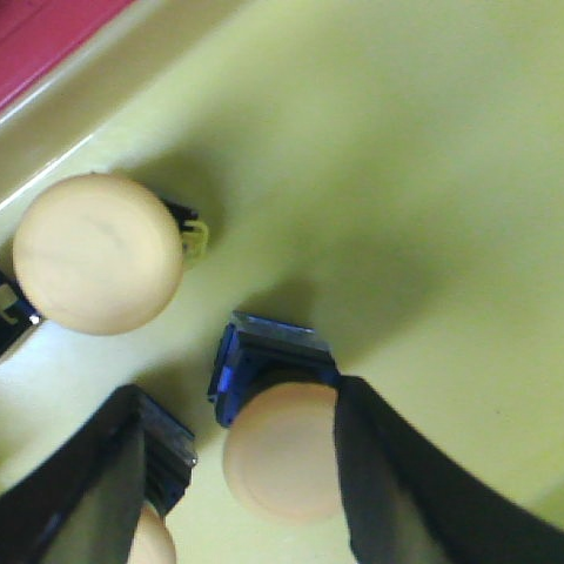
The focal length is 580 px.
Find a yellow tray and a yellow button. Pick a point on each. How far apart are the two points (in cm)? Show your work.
Yellow tray: at (395, 167), depth ≈ 20.5 cm
Yellow button: at (96, 247), depth ≈ 13.2 cm
Gap in the image plane ≈ 9.3 cm
Depth gap = 20.5 - 13.2 = 7.3 cm
Distance = sqrt(gap in the image plane^2 + depth gap^2) = sqrt(9.3^2 + 7.3^2) = 11.8 cm
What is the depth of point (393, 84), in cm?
20.0
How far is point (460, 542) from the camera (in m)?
0.063
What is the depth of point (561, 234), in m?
0.211
